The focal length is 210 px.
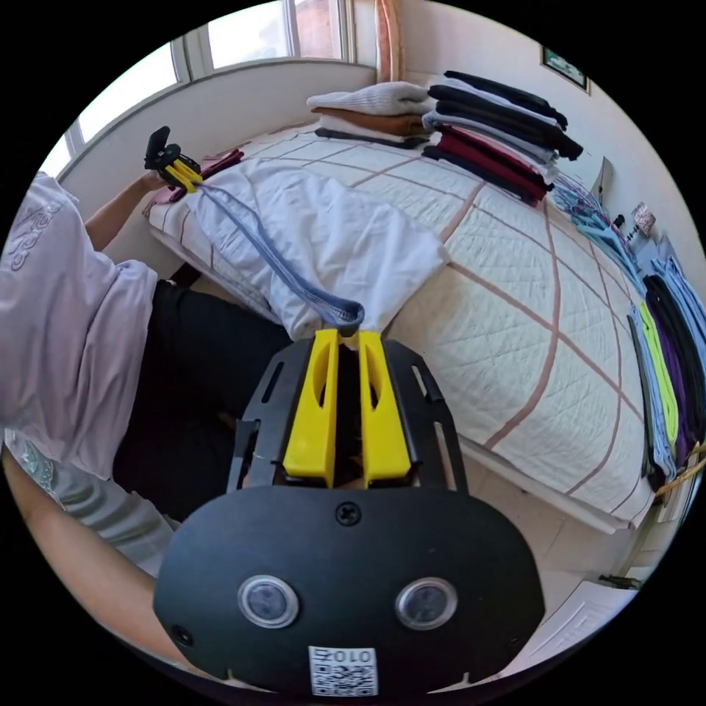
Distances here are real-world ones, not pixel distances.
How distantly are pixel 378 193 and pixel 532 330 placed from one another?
320 millimetres

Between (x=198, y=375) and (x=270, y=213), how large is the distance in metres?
0.261

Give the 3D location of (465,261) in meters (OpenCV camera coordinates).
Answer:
(0.147, -0.127, 0.226)

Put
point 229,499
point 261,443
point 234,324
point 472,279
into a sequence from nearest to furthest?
1. point 229,499
2. point 261,443
3. point 472,279
4. point 234,324

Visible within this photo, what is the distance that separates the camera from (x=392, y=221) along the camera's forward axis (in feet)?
0.700

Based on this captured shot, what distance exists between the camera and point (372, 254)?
218 millimetres

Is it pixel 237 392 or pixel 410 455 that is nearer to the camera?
pixel 410 455

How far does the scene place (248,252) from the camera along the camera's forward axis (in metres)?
0.281

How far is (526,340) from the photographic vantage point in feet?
0.628

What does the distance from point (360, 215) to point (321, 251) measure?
7.2cm

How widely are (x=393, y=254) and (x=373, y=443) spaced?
21.1 centimetres

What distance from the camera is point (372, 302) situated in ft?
0.702

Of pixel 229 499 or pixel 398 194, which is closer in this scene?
pixel 229 499

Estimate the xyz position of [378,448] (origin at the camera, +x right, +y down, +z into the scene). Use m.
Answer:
(0.009, 0.030, 0.066)

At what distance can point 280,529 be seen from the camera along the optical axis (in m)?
0.040

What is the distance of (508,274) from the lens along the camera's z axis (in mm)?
221

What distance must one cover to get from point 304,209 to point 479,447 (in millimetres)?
417

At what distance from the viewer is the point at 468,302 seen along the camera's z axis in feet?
0.690

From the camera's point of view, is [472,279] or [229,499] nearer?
[229,499]

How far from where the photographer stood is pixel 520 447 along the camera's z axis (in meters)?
0.199

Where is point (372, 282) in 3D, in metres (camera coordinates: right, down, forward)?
(0.022, -0.086, 0.218)

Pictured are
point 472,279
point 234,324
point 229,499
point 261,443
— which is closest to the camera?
point 229,499
